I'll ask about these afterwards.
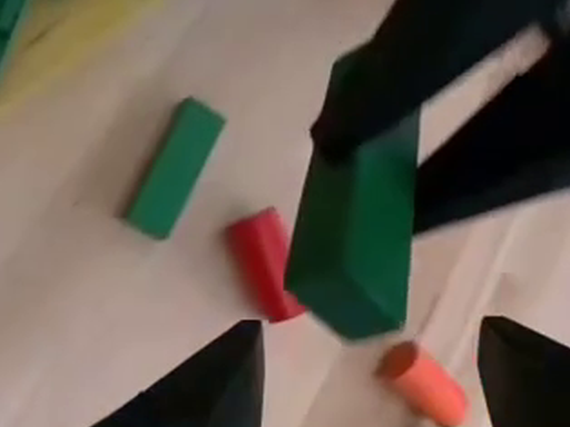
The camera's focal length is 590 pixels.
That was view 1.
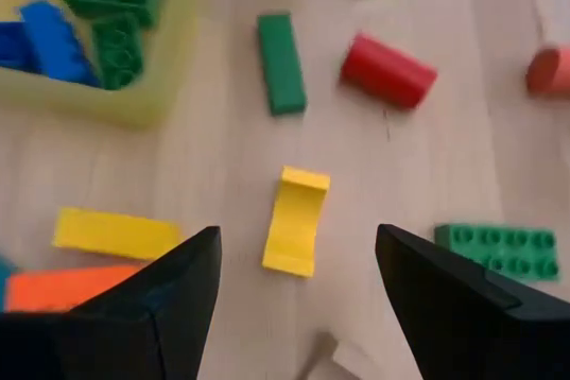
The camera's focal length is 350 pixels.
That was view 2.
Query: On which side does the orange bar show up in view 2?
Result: Right
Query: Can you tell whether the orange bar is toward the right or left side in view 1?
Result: Right
